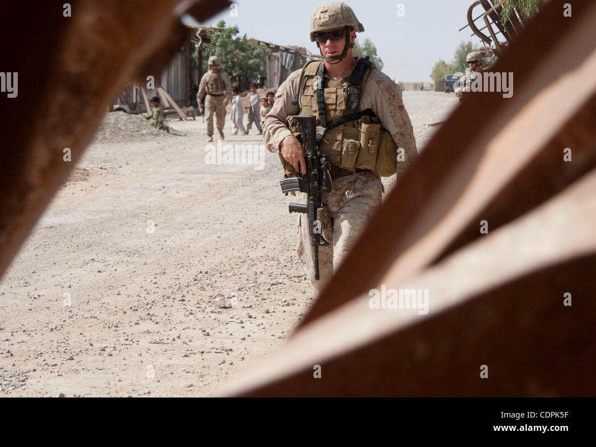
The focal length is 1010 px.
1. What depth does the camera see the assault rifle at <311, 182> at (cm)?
I'd say 487.0cm.
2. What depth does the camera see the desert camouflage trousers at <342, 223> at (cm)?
I'd say 484.2cm.
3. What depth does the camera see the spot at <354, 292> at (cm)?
I'd say 200.0cm.
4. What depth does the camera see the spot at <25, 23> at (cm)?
I'd say 199.9cm.
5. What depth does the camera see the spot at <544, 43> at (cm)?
I'd say 198.3cm.
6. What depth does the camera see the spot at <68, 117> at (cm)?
I'd say 199.9cm.
